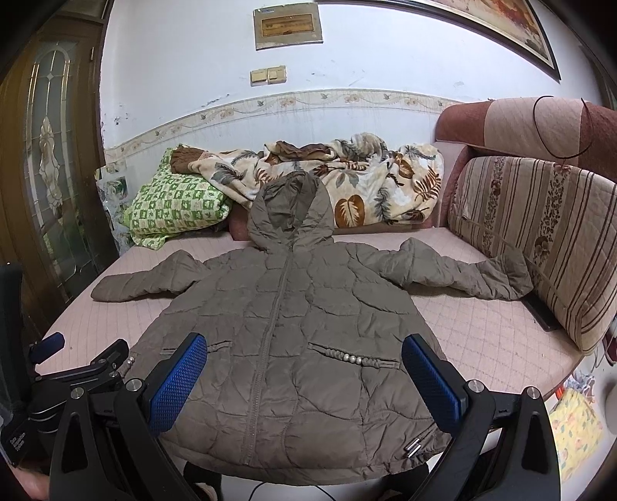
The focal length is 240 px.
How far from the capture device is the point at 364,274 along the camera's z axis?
1.680 ft

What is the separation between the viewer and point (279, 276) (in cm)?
55.5

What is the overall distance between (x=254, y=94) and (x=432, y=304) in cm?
112.1

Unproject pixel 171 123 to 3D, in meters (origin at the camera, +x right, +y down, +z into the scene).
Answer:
(-0.706, -0.755, 0.946)

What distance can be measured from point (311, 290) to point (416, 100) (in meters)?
1.083

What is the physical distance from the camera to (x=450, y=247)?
0.673 metres

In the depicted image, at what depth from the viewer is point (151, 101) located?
0.875 m

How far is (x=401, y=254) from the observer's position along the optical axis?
511 mm

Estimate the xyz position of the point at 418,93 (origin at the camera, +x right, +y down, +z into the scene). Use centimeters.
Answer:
(56.4, -85.3, 84.3)

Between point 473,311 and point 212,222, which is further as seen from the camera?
point 212,222

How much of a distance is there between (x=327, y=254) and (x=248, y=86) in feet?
3.026

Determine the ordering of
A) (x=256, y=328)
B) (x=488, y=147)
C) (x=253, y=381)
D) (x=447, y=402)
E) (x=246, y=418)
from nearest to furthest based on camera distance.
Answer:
(x=447, y=402) → (x=246, y=418) → (x=253, y=381) → (x=256, y=328) → (x=488, y=147)

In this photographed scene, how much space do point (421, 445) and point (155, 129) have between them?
155.0 centimetres

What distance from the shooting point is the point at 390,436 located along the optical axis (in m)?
0.210

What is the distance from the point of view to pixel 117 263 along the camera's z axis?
77.9 cm

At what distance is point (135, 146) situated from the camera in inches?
38.96

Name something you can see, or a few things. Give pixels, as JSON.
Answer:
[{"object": "striped cushion", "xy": [540, 239]}]

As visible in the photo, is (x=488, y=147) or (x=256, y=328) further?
(x=488, y=147)
